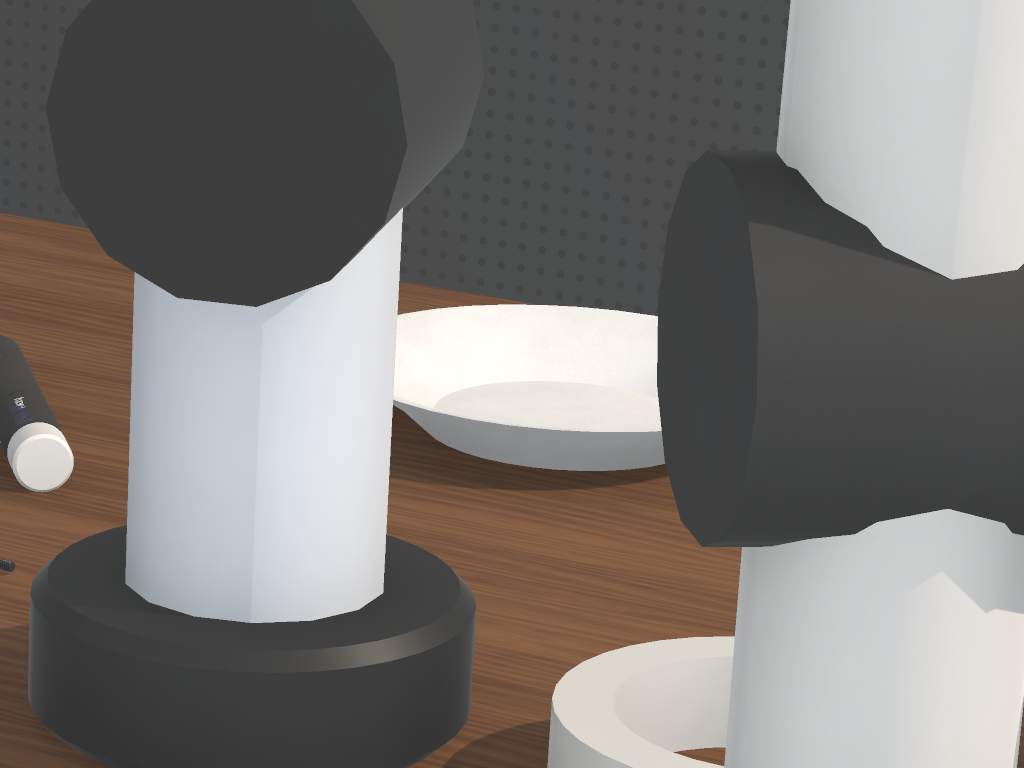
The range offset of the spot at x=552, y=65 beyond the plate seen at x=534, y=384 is 38.0 centimetres.
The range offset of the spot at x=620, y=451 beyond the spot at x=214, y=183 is 28.4 centimetres.
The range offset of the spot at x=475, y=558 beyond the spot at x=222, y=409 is 17.8 centimetres.
